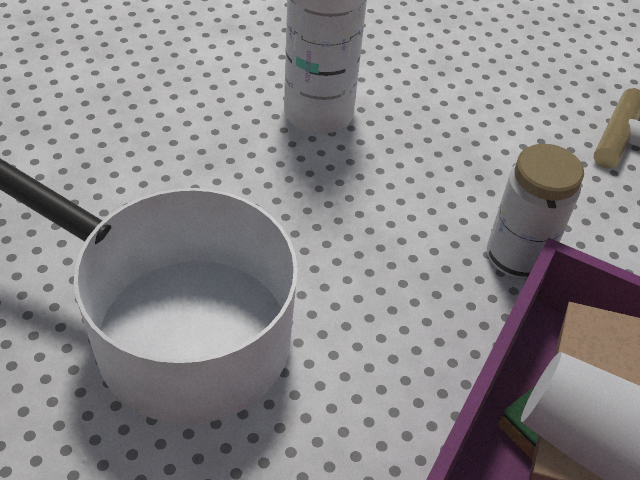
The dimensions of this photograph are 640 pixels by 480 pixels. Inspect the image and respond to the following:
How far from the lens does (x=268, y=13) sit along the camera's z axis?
1.035 m

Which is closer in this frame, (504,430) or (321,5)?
(504,430)

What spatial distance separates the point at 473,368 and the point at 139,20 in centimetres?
57.8

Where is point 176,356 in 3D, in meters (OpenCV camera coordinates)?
(-0.120, 0.097, 0.715)

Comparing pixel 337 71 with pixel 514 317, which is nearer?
pixel 514 317

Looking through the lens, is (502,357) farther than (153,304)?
No

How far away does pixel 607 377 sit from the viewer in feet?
1.895

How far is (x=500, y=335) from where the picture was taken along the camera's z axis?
2.168 ft

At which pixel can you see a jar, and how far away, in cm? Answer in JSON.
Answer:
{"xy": [534, 207], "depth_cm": 71.6}

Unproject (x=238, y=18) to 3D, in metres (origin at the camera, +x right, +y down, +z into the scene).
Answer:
(-0.097, -0.265, 1.026)

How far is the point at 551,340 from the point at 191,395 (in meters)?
0.317

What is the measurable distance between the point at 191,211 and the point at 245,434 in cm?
19.3

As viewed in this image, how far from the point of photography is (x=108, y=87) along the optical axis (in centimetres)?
93.3

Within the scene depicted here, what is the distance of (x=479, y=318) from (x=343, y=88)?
0.272m

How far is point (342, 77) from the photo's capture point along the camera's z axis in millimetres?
853

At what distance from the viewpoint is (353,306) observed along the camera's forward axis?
76.3 centimetres

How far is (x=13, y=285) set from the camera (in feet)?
2.484

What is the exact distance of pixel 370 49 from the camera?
100.1cm
